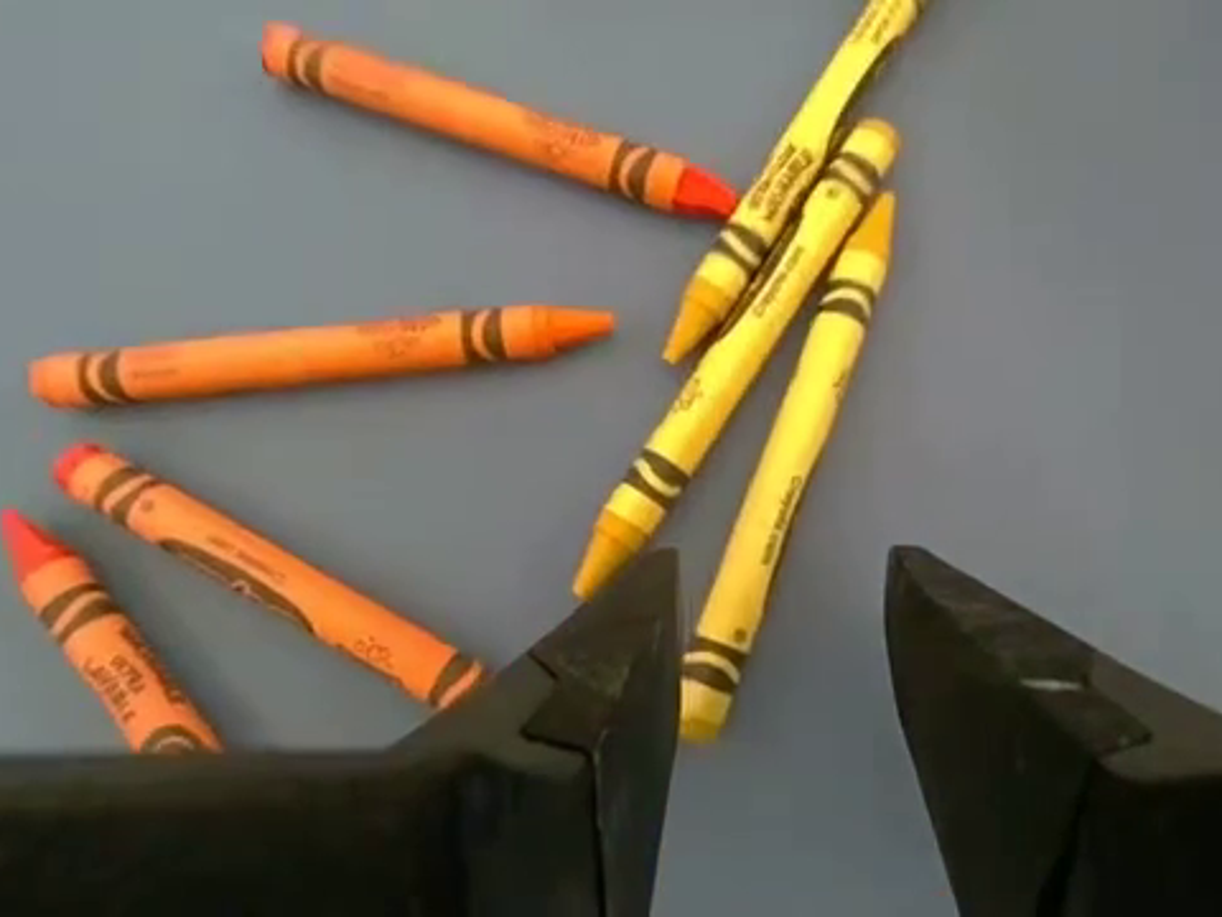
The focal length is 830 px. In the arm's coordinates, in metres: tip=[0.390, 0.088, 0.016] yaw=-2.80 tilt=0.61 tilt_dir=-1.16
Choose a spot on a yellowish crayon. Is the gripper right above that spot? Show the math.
Yellowish crayon: pixel (737, 607)
Going straight down, the gripper lands at: (784, 610)
Error right in the image ≈ -0.007 m
Error up in the image ≈ 0.000 m
Image right, in the arm's axes = (cos(yaw), sin(yaw)) = (cos(-2.80), sin(-2.80)) = (-0.942, -0.335)
Image up, in the arm's axes = (-sin(yaw), cos(yaw)) = (0.335, -0.942)
Move = error right × image right + error up × image up = -0.007 × (-0.942, -0.335) + 0.000 × (0.335, -0.942) = (0.007, 0.002) m
New position = tip + move = (0.390, 0.088) + (0.007, 0.002) = (0.397, 0.090) m
Length of the move = √(0.007² + 0.002²) = 0.007 m
Lined up (within 0.02 m)? 0.007 < 0.02, so yes
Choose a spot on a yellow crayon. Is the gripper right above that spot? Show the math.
Yellow crayon: pixel (678, 444)
Going straight down, the gripper lands at: (784, 610)
Error right in the image ≈ -0.016 m
Error up in the image ≈ 0.025 m
Image right, in the arm's axes = (cos(yaw), sin(yaw)) = (cos(-2.80), sin(-2.80)) = (-0.942, -0.335)
Image up, in the arm's axes = (-sin(yaw), cos(yaw)) = (0.335, -0.942)
Move = error right × image right + error up × image up = -0.016 × (-0.942, -0.335) + 0.025 × (0.335, -0.942) = (0.023, -0.018) m
New position = tip + move = (0.390, 0.088) + (0.023, -0.018) = (0.413, 0.070) m
Length of the move = √(0.023² + (-0.018)²) = 0.029 m
Lined up (within 0.02 m)? 0.029 ≥ 0.02, so no
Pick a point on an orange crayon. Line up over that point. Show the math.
Orange crayon: pixel (334, 67)
Going straight down, the gripper lands at: (784, 610)
Error right in the image ≈ -0.076 m
Error up in the image ≈ 0.092 m
Image right, in the arm's axes = (cos(yaw), sin(yaw)) = (cos(-2.80), sin(-2.80)) = (-0.942, -0.335)
Image up, in the arm's axes = (-sin(yaw), cos(yaw)) = (0.335, -0.942)
Move = error right × image right + error up × image up = -0.076 × (-0.942, -0.335) + 0.092 × (0.335, -0.942) = (0.102, -0.061) m
New position = tip + move = (0.390, 0.088) + (0.102, -0.061) = (0.492, 0.027) m
Length of the move = √(0.102² + (-0.061)²) = 0.119 m
Already lined up (within 0.02 m)? 0.119 ≥ 0.02, so no
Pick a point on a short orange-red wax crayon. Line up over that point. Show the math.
Short orange-red wax crayon: pixel (164, 727)
Going straight down, the gripper lands at: (784, 610)
Error right in the image ≈ -0.089 m
Error up in the image ≈ -0.017 m
Image right, in the arm's axes = (cos(yaw), sin(yaw)) = (cos(-2.80), sin(-2.80)) = (-0.942, -0.335)
Image up, in the arm's axes = (-sin(yaw), cos(yaw)) = (0.335, -0.942)
Move = error right × image right + error up × image up = -0.089 × (-0.942, -0.335) + (-0.017) × (0.335, -0.942) = (0.078, 0.046) m
New position = tip + move = (0.390, 0.088) + (0.078, 0.046) = (0.468, 0.134) m
Length of the move = √(0.078² + 0.046²) = 0.091 m
Already lined up (within 0.02 m)? 0.091 ≥ 0.02, so no
